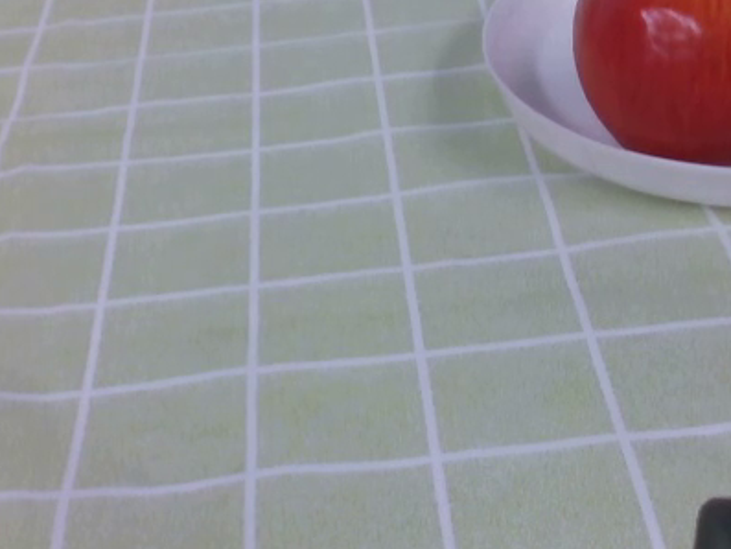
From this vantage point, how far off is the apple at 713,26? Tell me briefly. 315 millimeters from the camera.
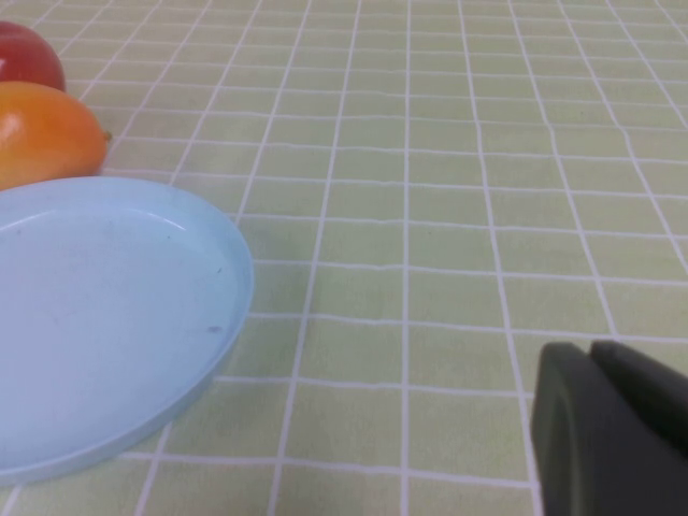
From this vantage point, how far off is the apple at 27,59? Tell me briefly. 409 millimeters from the camera.
